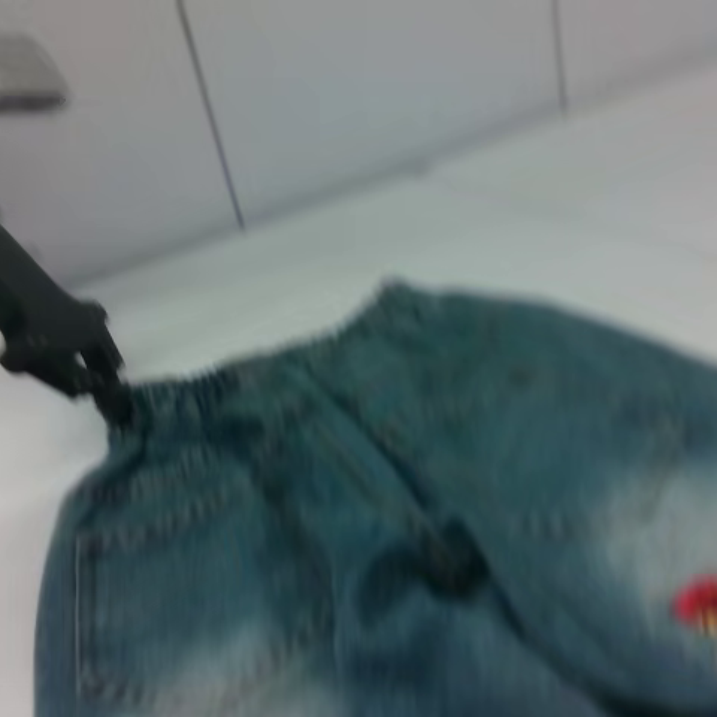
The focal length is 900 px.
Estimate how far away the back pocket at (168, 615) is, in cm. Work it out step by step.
Actual span ≈ 11.0 cm
Edge pixels: (76, 658), (312, 549)
Span in the image = sqrt((312 - 76)^2 + (658 - 549)^2) = 260 px
Distance from the camera = focal length * actual span / span in the image = 900 * 11.0 / 260 = 38.1 cm
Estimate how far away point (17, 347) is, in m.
0.51
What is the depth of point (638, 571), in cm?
35.7
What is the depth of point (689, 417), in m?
0.43
